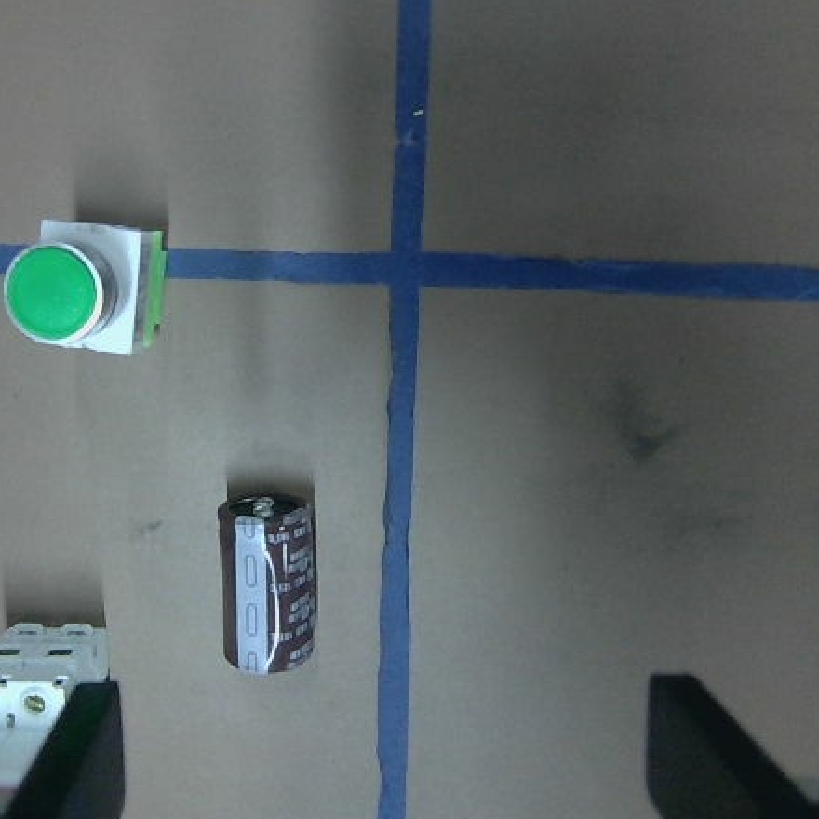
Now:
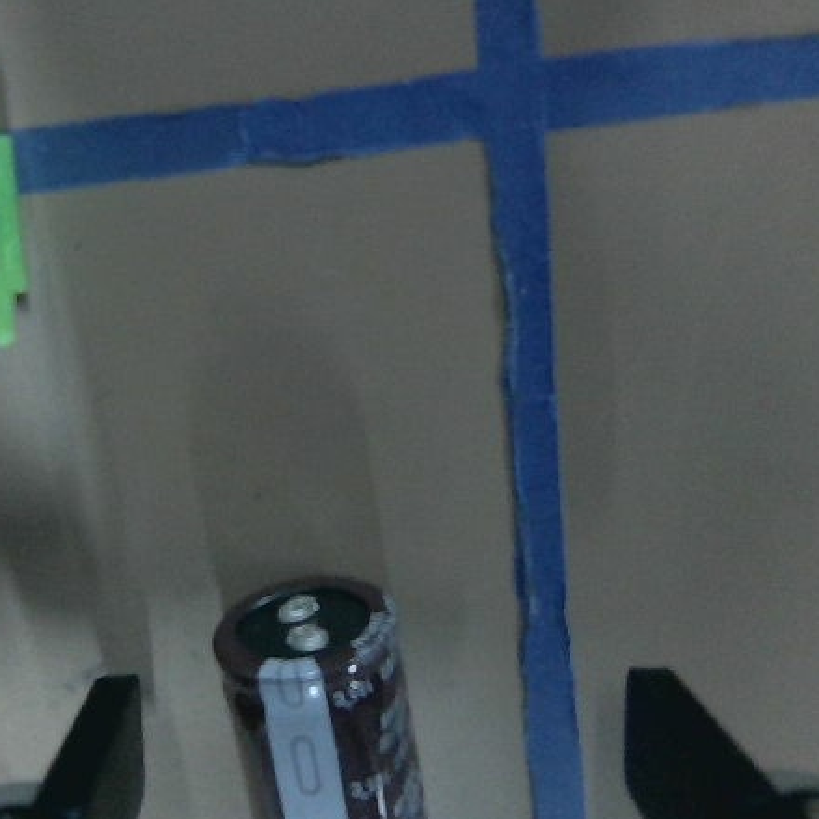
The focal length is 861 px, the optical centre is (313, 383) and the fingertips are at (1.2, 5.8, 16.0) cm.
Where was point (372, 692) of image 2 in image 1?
[288, 539]
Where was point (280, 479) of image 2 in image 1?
[267, 439]
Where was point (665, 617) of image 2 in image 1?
[462, 553]
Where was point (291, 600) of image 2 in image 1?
[261, 498]
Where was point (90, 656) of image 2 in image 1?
[155, 516]
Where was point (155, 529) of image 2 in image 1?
[201, 453]
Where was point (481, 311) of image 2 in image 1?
[380, 368]
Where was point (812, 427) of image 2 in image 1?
[550, 459]
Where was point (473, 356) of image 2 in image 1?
[374, 390]
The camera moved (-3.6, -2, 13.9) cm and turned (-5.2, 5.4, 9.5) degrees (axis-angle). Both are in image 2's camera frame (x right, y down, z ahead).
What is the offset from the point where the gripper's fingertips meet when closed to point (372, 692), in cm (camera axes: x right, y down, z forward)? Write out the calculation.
Match in image 1: (288, 539)
Lens distortion: small
Corrected for the turn = (288, 539) rotated by (5.2, -5.4, -9.5) degrees = (227, 469)
Disparity in y = 469 - 692 = -223 px
Pixels from centre = 469 - 383 = 86 px
Depth = (focal length * move down - pixels from centre * move ahead) / disparity = (861 * (-2) - 86 * 13.9) / (-223) = (-1722 - 1195.4) / (-223) = -2917.4 / (-223) = 13.1 cm
Right of the camera = (x - centre x) * depth / focal length = (372 - 313) * 13.1 / 861 = 0.9 cm
Down from the camera = (y - centre y) * depth / focal length = (692 - 383) * 13.1 / 861 = 4.7 cm
From the fingertips = (right, down, depth) - fingertips = (0.9, 4.7, 13.1) - (1.2, 5.8, 16.0) = (-0.3, -1.1, -2.9) cm
Between the fingers? maybe
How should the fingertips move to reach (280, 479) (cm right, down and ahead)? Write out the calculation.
Match in image 1: (267, 439)
Lens distortion: small
Corrected for the turn = (267, 439) rotated by (5.2, -5.4, -9.5) degrees = (189, 375)
Disparity in y = 375 - 479 = -104 px
Pixels from centre = 375 - 383 = -8 px
Depth = (focal length * move down - pixels from centre * move ahead) / disparity = (861 * (-2) - (-8) * 13.9) / (-104) = (-1722 - (-111.2)) / (-104) = -1610.8 / (-104) = 15.5 cm
Right of the camera = (x - centre x) * depth / focal length = (280 - 313) * 15.5 / 861 = -0.6 cm
Down from the camera = (y - centre y) * depth / focal length = (479 - 383) * 15.5 / 861 = 1.7 cm
From the fingertips = (right, down, depth) - fingertips = (-0.6, 1.7, 15.5) - (1.2, 5.8, 16.0) = (-1.8, -4.1, -0.5) cm
Between the fingers? no
